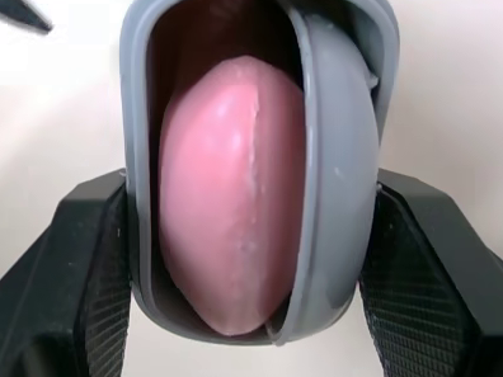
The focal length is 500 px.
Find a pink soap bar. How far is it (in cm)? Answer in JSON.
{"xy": [234, 132], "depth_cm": 6.4}
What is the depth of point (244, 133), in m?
0.064
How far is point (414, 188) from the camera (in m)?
0.073
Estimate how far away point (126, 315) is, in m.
0.077
